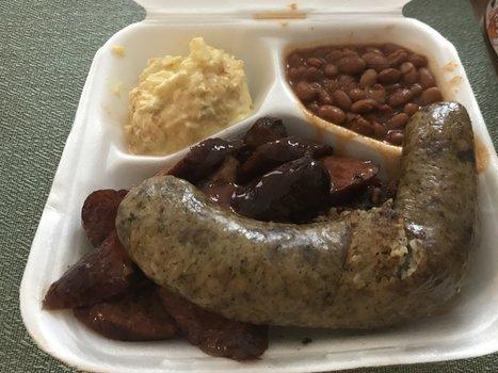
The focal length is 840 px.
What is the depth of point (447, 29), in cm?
61.0
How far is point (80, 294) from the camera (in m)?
0.401
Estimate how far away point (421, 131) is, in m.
0.434
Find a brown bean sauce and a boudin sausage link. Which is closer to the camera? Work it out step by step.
Brown bean sauce: at (363, 86), depth ≈ 49.4 cm
Boudin sausage link: at (321, 253), depth ≈ 38.7 cm
Depths: 38.7 < 49.4
Closer to the camera: boudin sausage link
